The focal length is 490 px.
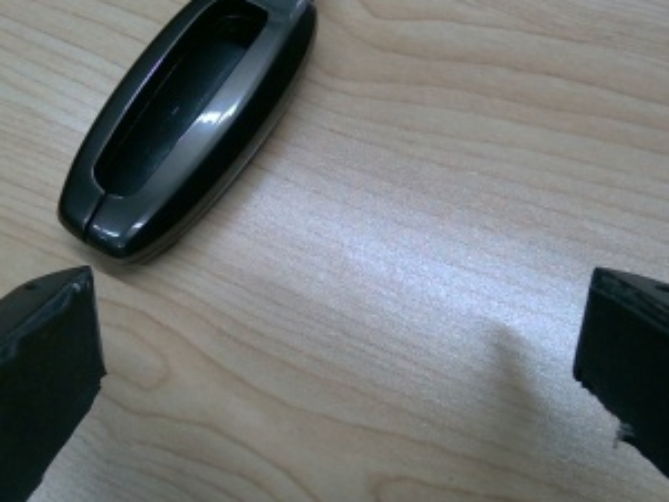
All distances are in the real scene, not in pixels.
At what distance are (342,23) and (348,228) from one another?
0.219 ft

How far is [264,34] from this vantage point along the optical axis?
124mm

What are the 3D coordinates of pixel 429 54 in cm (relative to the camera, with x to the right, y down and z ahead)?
(2.7, -5.7, 14.3)

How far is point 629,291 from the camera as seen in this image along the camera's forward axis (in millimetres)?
80

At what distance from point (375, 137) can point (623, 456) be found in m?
0.095

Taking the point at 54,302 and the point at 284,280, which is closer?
the point at 54,302

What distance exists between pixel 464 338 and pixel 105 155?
99 mm

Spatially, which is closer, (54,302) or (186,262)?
(54,302)

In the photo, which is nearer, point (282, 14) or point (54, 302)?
point (54, 302)

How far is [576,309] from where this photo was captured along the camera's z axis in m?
0.120

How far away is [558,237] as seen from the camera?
0.126 metres

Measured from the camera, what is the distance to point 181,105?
12.4 centimetres

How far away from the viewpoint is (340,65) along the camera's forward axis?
143 millimetres

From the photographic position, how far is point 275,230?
0.127 m

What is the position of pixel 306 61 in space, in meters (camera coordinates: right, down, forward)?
(-0.008, -0.052, 0.132)

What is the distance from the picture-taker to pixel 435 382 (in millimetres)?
115

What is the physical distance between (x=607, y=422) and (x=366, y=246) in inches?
2.63

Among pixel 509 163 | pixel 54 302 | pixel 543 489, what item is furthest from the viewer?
pixel 509 163

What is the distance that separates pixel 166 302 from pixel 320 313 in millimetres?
40

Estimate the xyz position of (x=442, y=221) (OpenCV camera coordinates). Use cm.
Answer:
(2.7, -0.7, 12.7)

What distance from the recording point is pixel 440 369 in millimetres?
116

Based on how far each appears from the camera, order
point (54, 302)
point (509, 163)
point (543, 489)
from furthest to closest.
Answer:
point (509, 163)
point (543, 489)
point (54, 302)

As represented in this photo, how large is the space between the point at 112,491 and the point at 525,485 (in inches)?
3.65
